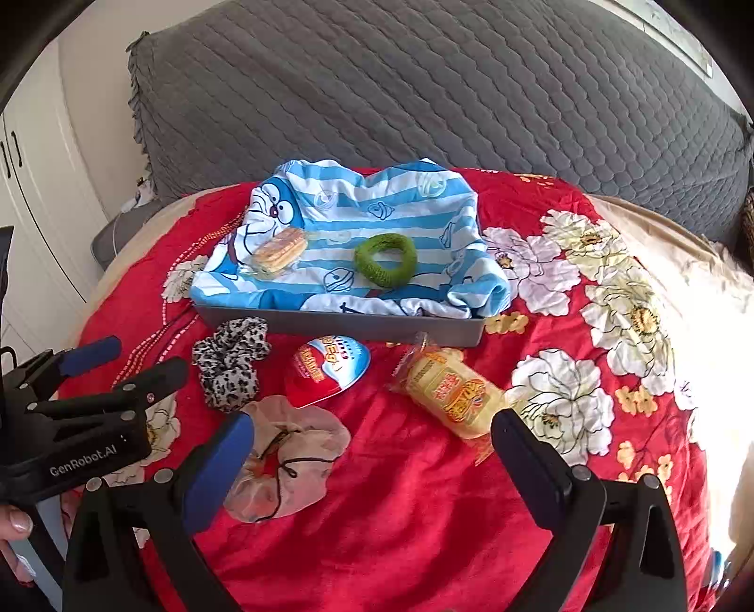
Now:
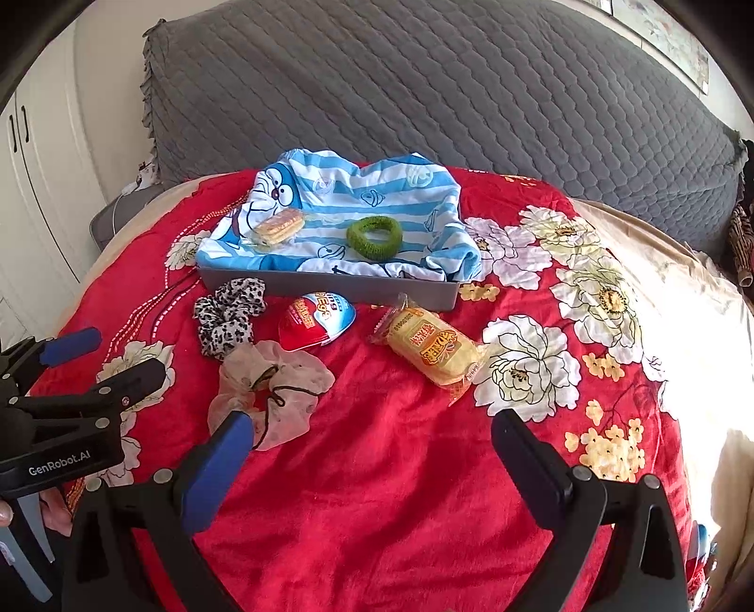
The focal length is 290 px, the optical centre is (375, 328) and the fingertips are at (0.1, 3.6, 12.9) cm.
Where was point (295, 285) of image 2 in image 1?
[300, 325]
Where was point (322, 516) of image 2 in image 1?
[343, 585]
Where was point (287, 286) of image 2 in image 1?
[291, 325]
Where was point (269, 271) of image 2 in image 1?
[270, 310]
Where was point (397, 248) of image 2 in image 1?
[412, 272]
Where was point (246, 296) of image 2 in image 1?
[247, 341]
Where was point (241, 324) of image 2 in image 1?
[244, 372]
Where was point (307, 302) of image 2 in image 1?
[314, 352]
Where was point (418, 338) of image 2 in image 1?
[442, 391]
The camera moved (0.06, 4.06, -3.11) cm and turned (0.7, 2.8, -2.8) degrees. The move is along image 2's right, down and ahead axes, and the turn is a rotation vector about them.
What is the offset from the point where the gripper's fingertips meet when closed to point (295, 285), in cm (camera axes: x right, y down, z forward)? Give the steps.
Same point in image 1: (300, 325)
Lens distortion: small
Without the rotation = (300, 325) rotated by (-0.7, -2.8, 2.8) degrees = (285, 324)
Parallax in y = 324 − 285 = 39 px
Pixels from centre = 324 − 328 = -4 px
Depth = (focal length × move down − pixels from centre × move ahead) ÷ parallax = (290 × 4.06 − (-4) × (-3.11)) ÷ 39 = (1177.4 − 12.44) ÷ 39 = 1164.96 ÷ 39 = 29.9 cm
Right of the camera ≈ -8.6 cm
Down from the camera ≈ -4.6 cm
Offset = (right, down, depth) − fingertips = (-8.6, -4.6, 29.9) − (0.1, 3.6, 12.9) = (-8.7, -8.2, 17.0) cm
Between the fingers? no
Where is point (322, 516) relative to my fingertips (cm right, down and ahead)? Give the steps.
Same point in image 1: (343, 585)
Lens distortion: too large to triangulate
Depth ≈ 15.6 cm
Right of the camera ≈ -3.4 cm
Down from the camera ≈ 12.1 cm
Offset = (right, down, depth) − fingertips = (-3.4, 12.1, 15.6) − (0.1, 3.6, 12.9) = (-3.5, 8.5, 2.7) cm
Between the fingers? no
